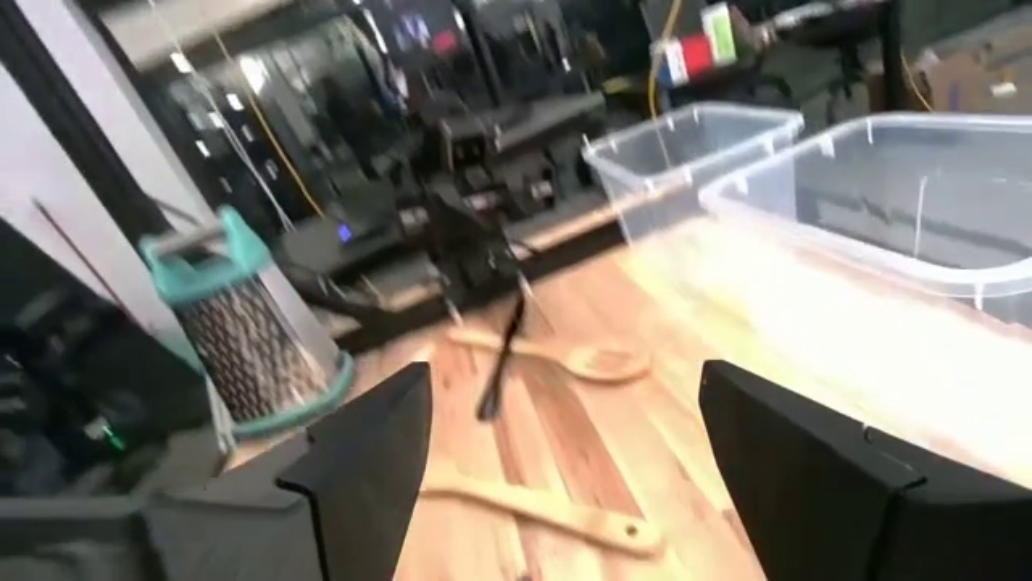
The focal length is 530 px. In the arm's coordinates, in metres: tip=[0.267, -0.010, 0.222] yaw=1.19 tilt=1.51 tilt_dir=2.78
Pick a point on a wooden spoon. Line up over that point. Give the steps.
Wooden spoon: pixel (603, 363)
Where the gripper would land: below the picture
Gap right in the picture ≈ -0.016 m
Gap up in the picture ≈ 0.366 m
Picture right, in the arm's axes = (cos(yaw), sin(yaw)) = (cos(1.19), sin(1.19)) = (0.372, 0.928)
Picture up, in the arm's axes = (-sin(yaw), cos(yaw)) = (-0.928, 0.372)
Move = gap right · picture right + gap up · picture up = -0.016 · (0.372, 0.928) + 0.366 · (-0.928, 0.372) = (-0.346, 0.121) m
Target = tip + move = (0.267, -0.010) + (-0.346, 0.121) = (-0.079, 0.111) m
Length of the move = √((-0.346)² + 0.121²) = 0.367 m
Lined up to begin with (within 0.02 m)? 0.367 ≥ 0.02, so no
